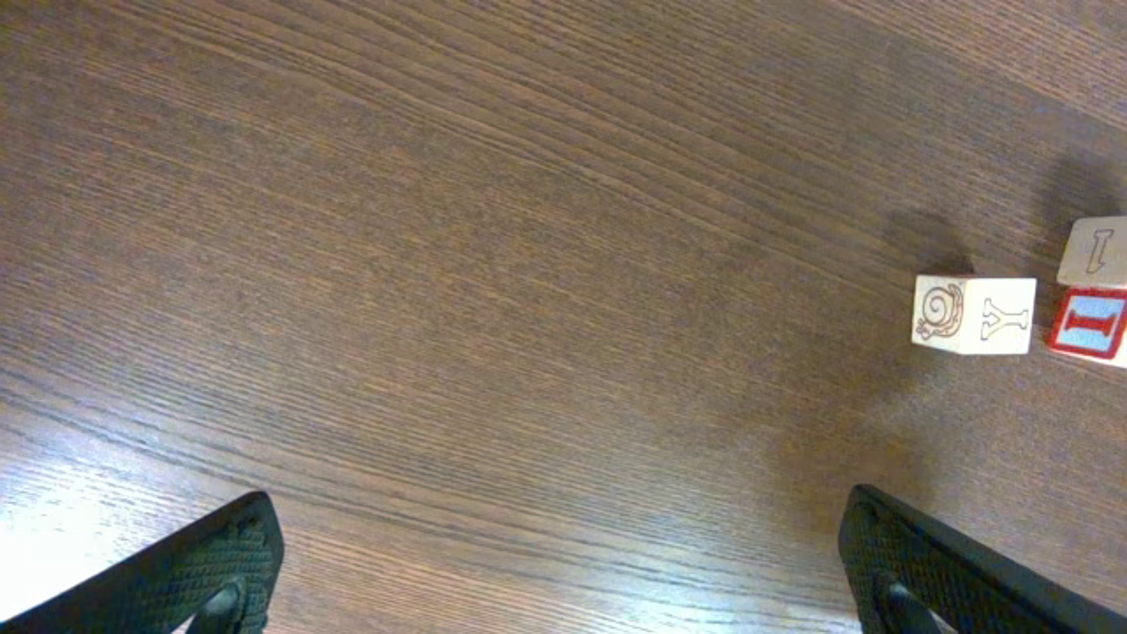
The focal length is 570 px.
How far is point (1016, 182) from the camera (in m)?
0.25
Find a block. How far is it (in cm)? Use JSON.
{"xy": [972, 314], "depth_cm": 22.3}
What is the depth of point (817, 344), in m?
0.25
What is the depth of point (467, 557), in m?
0.25
